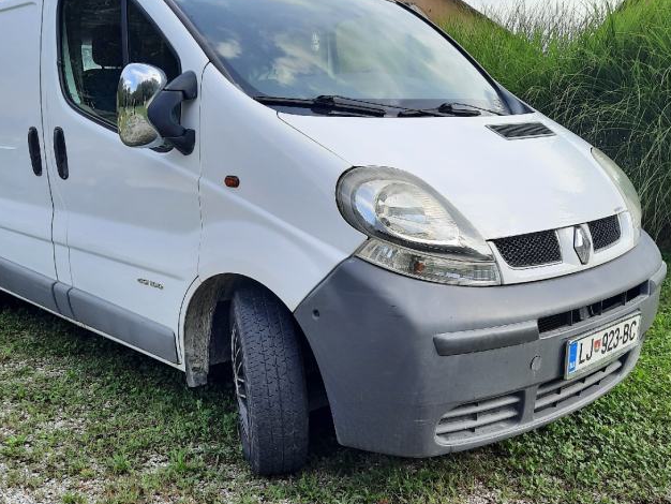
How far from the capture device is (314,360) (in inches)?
104

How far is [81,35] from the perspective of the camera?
328cm

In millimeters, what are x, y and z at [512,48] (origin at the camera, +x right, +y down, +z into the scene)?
(1585, -1821, 6848)

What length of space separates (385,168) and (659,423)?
1.73 meters

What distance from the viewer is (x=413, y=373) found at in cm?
218

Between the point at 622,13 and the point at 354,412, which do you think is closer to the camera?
the point at 354,412

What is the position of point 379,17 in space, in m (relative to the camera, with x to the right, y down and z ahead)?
(0.20, -1.09, 3.53)

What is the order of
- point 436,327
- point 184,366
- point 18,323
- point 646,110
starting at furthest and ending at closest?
1. point 646,110
2. point 18,323
3. point 184,366
4. point 436,327

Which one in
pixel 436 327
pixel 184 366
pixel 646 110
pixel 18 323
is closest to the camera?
pixel 436 327

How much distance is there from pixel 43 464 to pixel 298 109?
1.68 meters

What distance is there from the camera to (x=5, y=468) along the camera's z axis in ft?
8.98

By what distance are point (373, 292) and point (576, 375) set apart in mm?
791

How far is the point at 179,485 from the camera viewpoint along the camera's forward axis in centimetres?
260

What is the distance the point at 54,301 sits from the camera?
11.8ft

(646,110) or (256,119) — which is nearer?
(256,119)

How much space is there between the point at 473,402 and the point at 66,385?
7.00ft

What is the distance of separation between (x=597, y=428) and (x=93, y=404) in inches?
86.6

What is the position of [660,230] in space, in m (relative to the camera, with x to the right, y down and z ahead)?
(2.37, -0.15, 5.58)

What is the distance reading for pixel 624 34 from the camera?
5.85 metres

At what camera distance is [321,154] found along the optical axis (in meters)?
2.36

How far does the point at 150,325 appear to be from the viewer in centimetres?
299

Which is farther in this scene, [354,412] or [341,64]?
[341,64]

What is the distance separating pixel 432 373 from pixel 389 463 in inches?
28.7
